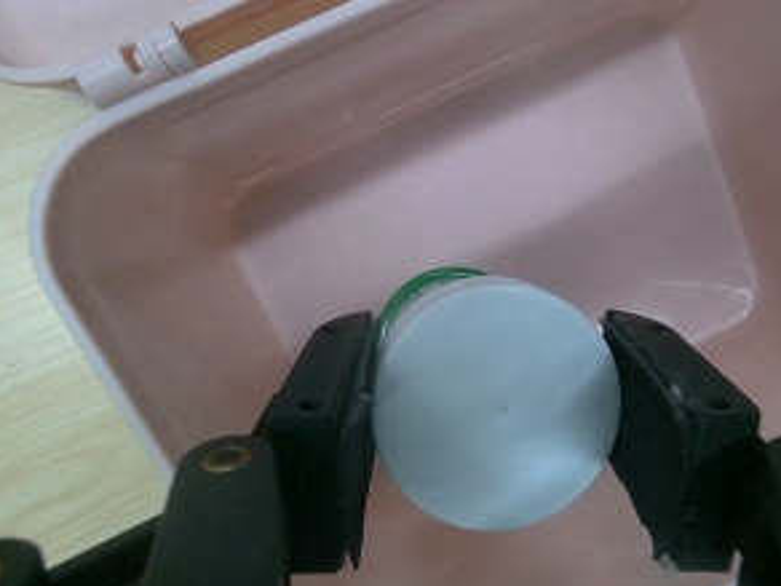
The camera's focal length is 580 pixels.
Operator: The white-capped bottle is how far from the camera? Tell me briefly.
Robot: The white-capped bottle sits 92 mm from the camera.
Operator: Does the white-capped bottle measure less than 70 mm from side to side?
Robot: Yes
